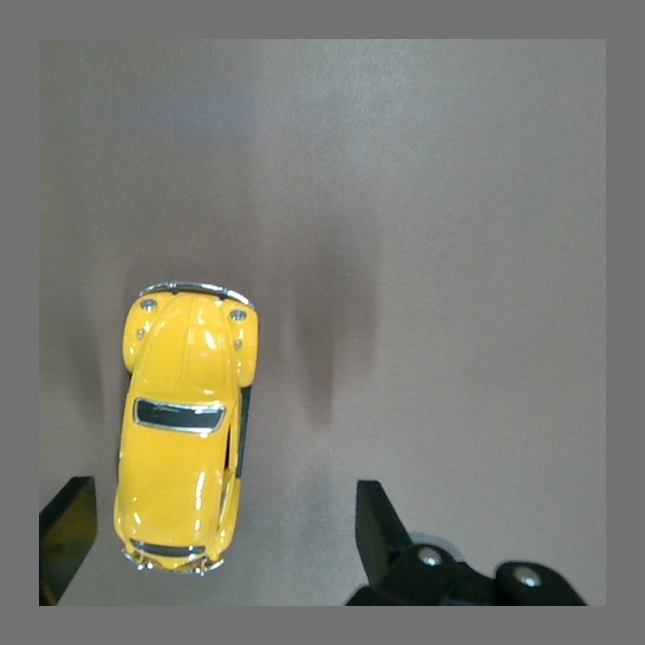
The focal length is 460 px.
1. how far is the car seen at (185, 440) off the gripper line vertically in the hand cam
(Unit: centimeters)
up 2.5 centimeters
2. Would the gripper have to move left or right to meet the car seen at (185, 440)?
left
